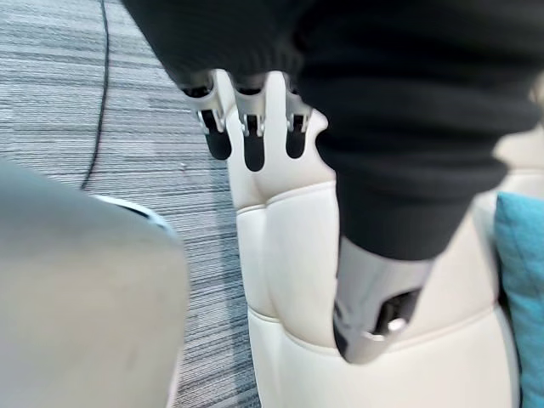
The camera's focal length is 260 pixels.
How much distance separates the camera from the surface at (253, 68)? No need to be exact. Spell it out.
Three inches.
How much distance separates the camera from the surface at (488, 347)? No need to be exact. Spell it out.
Thirteen inches.
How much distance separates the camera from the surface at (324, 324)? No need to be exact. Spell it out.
Twelve inches.
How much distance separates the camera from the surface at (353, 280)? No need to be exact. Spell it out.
Three inches.
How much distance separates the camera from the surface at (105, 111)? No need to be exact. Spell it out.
Twenty-one inches.
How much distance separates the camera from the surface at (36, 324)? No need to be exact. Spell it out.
Four inches.
